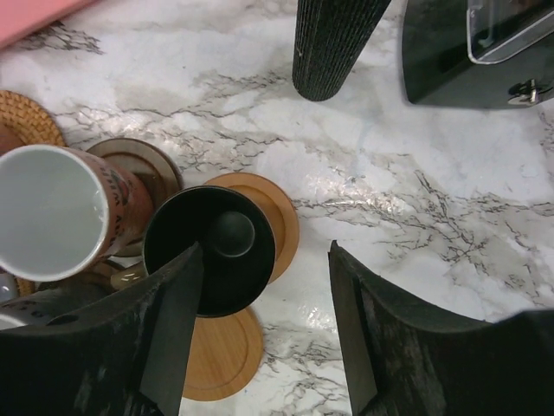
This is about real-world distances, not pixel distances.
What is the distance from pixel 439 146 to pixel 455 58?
7.4cm

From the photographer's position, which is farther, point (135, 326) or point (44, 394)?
point (135, 326)

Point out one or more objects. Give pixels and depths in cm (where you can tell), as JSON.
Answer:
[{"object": "tan coaster", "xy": [275, 217]}, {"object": "black cup", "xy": [209, 251], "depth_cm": 24.6}]

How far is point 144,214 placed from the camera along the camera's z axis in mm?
226

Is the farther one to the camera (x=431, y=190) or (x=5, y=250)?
(x=431, y=190)

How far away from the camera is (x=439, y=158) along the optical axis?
25.8 centimetres

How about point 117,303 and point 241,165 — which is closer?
point 117,303

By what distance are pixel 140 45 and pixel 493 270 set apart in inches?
12.69

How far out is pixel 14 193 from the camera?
18.2cm

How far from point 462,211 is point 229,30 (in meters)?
0.224

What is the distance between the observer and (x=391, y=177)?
0.851ft

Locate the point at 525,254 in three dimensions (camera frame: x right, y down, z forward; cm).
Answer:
(19.2, 3.5, 26.2)

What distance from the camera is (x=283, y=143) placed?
25.8 centimetres

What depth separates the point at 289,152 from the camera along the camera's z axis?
0.849 ft

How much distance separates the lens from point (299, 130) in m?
0.258

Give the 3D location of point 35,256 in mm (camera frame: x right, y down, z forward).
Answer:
(-133, 25, 184)

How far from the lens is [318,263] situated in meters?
0.263

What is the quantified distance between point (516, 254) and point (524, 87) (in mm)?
125
